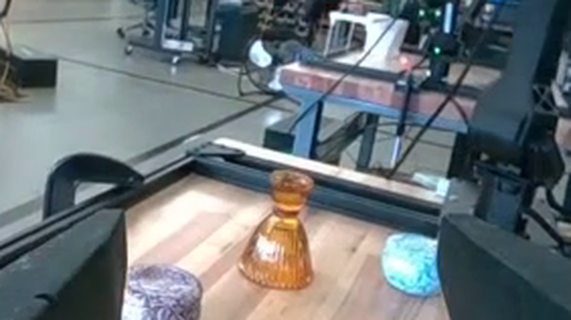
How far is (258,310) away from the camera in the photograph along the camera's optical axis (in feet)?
1.76

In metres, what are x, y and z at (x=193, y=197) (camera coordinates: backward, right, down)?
(-0.753, -0.108, 0.043)

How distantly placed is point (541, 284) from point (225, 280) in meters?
0.51

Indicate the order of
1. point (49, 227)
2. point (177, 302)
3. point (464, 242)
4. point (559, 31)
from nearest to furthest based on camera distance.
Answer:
point (464, 242), point (177, 302), point (49, 227), point (559, 31)

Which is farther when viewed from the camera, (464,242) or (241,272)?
(241,272)

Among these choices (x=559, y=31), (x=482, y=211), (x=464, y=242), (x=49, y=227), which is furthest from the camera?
(x=482, y=211)

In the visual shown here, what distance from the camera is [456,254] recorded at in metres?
0.10

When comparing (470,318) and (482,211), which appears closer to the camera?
(470,318)

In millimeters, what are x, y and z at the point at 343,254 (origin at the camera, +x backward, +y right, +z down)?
(-674, 57, 95)

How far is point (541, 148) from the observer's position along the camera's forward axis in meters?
0.69

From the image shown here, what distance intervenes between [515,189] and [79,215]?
0.46 meters

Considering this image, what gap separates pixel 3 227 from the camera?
2.43m

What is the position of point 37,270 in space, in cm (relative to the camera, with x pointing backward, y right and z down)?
(-8.1, -3.1, 1.4)

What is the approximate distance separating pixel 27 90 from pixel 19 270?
457.2 centimetres

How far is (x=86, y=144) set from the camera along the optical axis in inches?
138.85

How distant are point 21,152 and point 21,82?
1.28 m

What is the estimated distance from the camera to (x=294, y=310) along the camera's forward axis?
1.793ft

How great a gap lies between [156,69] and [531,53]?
15.478 ft

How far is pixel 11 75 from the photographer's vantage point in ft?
13.89

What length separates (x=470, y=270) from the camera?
9.9cm

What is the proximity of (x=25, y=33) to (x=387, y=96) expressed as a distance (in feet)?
12.36

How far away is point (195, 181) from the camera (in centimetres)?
80.8

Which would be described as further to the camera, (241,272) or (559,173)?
(559,173)
